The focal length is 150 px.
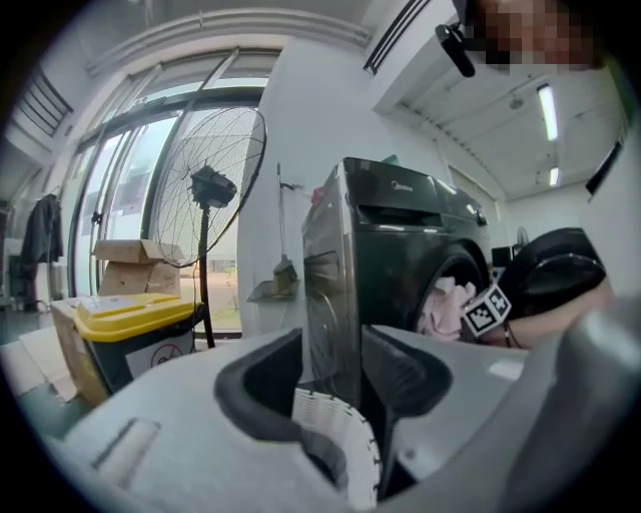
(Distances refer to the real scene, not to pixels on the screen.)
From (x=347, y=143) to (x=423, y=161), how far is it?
1044 millimetres

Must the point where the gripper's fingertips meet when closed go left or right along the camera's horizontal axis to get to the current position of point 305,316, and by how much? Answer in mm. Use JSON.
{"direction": "left", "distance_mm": 105}

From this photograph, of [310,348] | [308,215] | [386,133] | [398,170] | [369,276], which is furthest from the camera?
[386,133]

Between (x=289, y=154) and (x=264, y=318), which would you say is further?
(x=289, y=154)

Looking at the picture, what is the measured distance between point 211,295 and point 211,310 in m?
0.13

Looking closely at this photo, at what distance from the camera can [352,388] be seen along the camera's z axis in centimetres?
22.4

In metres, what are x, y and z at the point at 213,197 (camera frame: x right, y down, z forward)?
(-0.522, -0.262, 0.582)

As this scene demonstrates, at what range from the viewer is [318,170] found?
1.01 m

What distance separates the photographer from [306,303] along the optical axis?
0.64 metres

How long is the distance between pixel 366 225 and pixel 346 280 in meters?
0.09

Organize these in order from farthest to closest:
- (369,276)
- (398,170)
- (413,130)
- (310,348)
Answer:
(413,130) > (310,348) > (398,170) > (369,276)

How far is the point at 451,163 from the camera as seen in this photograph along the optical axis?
70.72 inches

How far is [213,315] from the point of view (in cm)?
100.6

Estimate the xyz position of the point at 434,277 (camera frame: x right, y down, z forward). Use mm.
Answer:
(206, 44, 252)

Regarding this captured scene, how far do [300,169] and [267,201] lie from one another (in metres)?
0.34

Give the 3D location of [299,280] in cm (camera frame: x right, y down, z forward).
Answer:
(-14.7, 14.4, 82.5)

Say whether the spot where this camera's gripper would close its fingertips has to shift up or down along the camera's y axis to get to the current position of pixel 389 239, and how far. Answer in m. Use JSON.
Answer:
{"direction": "up", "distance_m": 0.076}

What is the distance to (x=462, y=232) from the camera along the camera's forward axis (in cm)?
28.2

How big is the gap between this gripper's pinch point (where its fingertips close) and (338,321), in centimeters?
18.0

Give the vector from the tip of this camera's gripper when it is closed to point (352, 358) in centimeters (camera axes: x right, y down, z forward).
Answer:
(3.5, 12.0, 11.1)

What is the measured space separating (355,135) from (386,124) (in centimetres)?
57.8

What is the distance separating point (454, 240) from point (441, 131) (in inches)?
109.69

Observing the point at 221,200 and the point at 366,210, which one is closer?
the point at 366,210

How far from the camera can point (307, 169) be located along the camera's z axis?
3.241ft

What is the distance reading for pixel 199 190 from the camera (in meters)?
0.52

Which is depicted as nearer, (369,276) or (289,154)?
(369,276)

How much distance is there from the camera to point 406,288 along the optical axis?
22.9 cm
